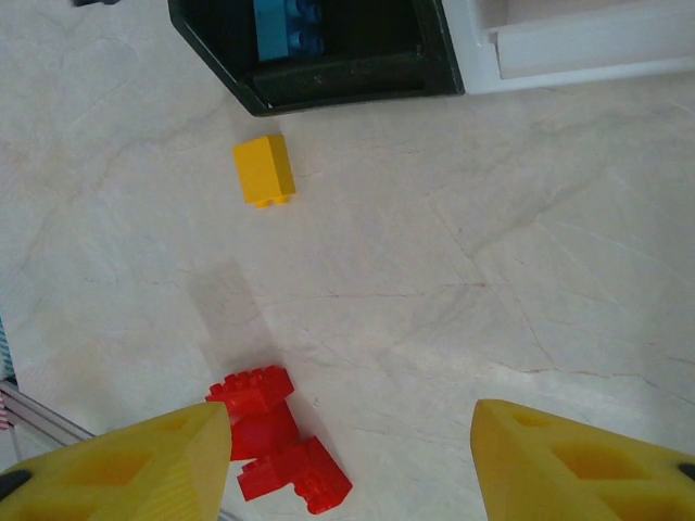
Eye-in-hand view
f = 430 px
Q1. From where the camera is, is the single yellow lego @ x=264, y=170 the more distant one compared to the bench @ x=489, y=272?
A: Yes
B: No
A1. A

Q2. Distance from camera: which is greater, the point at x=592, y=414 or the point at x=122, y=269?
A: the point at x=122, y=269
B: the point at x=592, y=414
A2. A

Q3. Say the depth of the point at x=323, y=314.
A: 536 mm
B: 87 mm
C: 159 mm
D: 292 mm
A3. D

